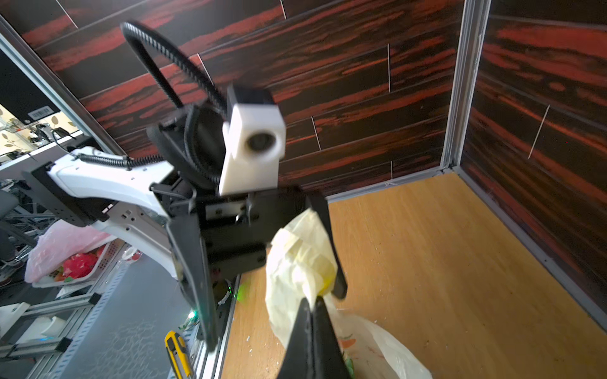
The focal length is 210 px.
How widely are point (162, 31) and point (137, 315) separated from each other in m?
0.715

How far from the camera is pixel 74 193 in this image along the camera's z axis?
0.331m

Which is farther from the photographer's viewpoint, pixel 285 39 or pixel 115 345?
pixel 115 345

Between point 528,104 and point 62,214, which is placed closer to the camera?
point 62,214

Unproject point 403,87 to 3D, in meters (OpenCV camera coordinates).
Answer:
(0.262, -0.259, 0.594)

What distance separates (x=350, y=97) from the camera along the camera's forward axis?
60.0 cm

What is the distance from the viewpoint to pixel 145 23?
0.479m

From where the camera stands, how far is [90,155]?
32.8 centimetres

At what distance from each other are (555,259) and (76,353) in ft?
3.931

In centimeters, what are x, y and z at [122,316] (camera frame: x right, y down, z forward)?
(-55.5, 35.9, 62.8)

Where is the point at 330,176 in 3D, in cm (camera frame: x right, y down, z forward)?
(7.6, -3.6, 76.3)

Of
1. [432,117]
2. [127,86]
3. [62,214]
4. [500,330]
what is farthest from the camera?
[432,117]

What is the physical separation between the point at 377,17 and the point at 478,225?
536 mm

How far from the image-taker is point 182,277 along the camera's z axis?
0.150 meters

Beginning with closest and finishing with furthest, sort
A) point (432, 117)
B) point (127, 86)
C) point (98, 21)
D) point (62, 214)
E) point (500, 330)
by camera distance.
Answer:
point (62, 214)
point (500, 330)
point (98, 21)
point (127, 86)
point (432, 117)

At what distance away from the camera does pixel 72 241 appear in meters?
0.849

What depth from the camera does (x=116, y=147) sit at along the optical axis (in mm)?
646

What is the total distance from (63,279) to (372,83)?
4.251 ft

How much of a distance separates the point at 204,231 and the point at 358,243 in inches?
19.26

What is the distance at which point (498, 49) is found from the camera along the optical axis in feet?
1.524

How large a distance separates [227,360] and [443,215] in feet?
2.069

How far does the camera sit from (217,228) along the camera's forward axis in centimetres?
17.1

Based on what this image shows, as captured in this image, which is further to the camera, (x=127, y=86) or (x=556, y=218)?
(x=127, y=86)
